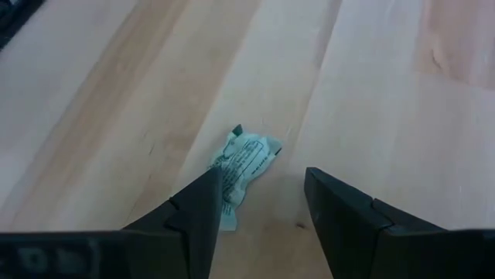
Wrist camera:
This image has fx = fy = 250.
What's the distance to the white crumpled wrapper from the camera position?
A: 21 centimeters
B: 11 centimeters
B
